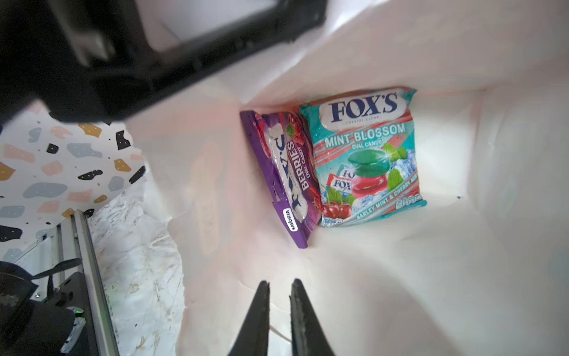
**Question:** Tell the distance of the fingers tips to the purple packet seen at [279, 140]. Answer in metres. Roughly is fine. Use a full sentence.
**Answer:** The purple packet seen at [279, 140] is located 0.11 meters from the end effector's fingertips.

